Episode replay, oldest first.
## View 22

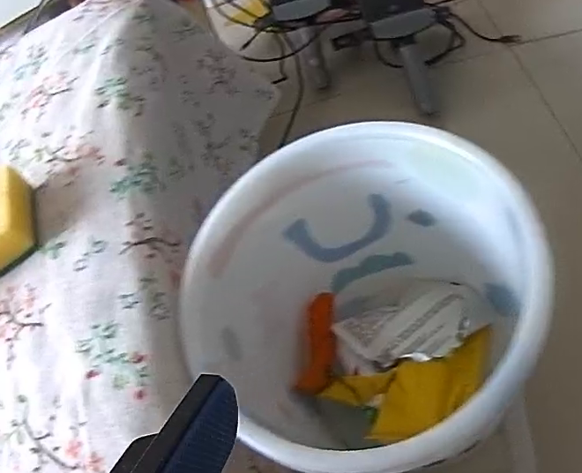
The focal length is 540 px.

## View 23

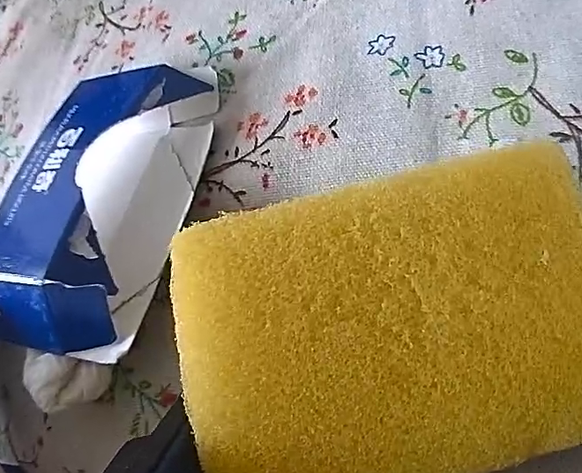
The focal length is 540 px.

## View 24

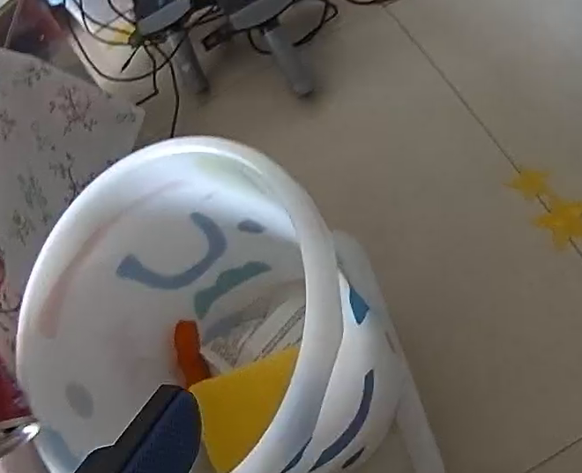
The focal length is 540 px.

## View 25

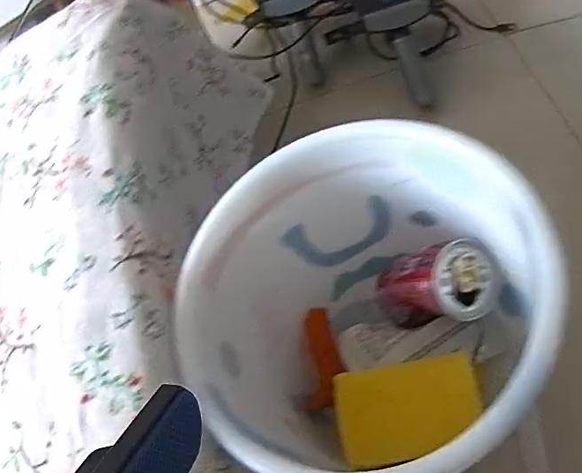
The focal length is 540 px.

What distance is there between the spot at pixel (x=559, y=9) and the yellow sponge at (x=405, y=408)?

Roughly 68.5 centimetres

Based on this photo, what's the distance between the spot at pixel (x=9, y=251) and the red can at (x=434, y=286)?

Roughly 27.0 centimetres

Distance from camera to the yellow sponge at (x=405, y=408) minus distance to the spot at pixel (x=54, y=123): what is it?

Roughly -6.2 centimetres

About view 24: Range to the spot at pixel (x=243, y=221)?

Roughly 33.8 centimetres

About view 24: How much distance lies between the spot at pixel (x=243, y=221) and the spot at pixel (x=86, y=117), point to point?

Roughly 28.3 centimetres

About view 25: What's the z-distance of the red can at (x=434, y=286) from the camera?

Roughly 30.8 centimetres

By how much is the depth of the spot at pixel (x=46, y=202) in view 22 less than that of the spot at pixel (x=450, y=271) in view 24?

17.8 centimetres

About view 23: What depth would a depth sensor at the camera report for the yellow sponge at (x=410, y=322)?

Roughly 9.1 centimetres

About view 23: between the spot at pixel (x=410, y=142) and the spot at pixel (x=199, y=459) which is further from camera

The spot at pixel (x=410, y=142)

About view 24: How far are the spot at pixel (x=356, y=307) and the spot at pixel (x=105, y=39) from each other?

Roughly 81.3 centimetres

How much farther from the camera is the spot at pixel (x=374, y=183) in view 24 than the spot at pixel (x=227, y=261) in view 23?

49.1 centimetres

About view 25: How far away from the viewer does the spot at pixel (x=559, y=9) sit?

Roughly 70.2 centimetres

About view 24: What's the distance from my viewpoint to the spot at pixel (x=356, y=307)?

Roughly 27.9 centimetres

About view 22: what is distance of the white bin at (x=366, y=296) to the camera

Roughly 43.7 centimetres

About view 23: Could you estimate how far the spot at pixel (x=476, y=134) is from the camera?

Roughly 14.5 centimetres

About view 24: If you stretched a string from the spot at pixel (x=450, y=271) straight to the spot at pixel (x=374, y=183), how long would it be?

Roughly 13.6 centimetres

